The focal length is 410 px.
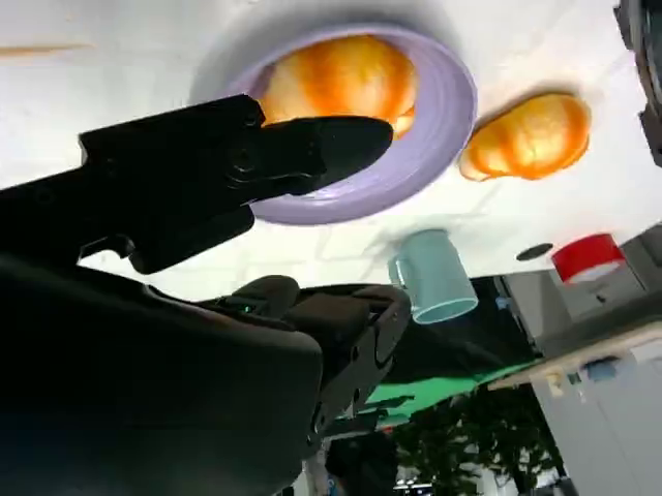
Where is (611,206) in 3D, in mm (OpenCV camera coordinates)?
(376, -62, 538)

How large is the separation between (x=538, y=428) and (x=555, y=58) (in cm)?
422.9

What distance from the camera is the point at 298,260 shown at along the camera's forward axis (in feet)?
1.64

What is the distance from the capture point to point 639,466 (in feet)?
6.09

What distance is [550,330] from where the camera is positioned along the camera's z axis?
194.5 centimetres

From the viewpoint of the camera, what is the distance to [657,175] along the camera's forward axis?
48.6 centimetres

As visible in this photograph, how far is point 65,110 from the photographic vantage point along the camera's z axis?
24.1 centimetres

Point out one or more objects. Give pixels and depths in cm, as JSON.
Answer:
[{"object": "bread", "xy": [341, 78], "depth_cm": 21.3}, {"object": "plate", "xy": [434, 135], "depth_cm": 31.5}]

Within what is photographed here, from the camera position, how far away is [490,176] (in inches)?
13.74

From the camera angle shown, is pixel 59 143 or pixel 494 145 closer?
pixel 59 143

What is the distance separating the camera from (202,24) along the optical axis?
0.695 feet

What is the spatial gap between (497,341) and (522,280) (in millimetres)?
1146

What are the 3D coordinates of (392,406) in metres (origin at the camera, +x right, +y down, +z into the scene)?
(0.195, 0.493, 1.286)

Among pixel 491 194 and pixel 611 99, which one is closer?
pixel 611 99

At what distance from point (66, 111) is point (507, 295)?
45.03 inches

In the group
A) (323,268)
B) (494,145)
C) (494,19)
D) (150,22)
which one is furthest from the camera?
(323,268)

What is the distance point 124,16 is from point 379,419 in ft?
4.76

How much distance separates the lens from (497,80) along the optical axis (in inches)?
11.51
